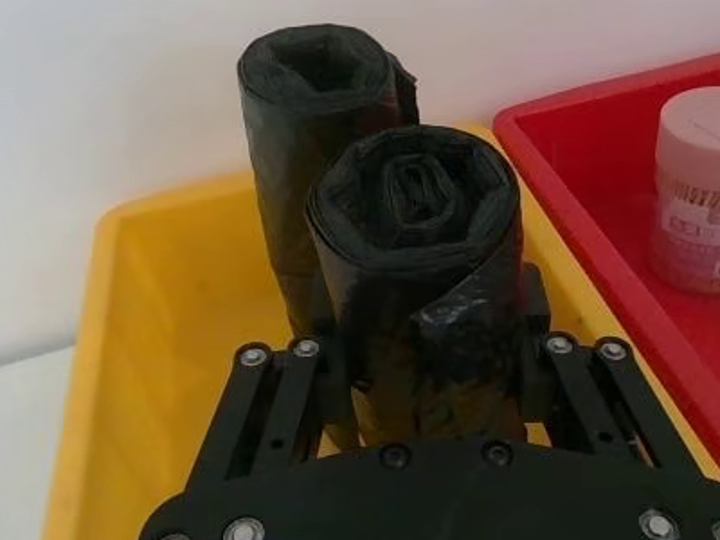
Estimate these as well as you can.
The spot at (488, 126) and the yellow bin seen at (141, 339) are 19.6 cm apart.
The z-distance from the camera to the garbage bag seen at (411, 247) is 14.5 cm.
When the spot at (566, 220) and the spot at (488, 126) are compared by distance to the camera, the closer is the spot at (566, 220).
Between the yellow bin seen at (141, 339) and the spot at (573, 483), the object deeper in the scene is the yellow bin seen at (141, 339).
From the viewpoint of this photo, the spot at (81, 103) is 29.9 cm away.
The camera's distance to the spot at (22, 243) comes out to 33.7 cm.
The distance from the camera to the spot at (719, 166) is 27.5 cm.
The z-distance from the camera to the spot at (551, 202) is 28.7 cm.
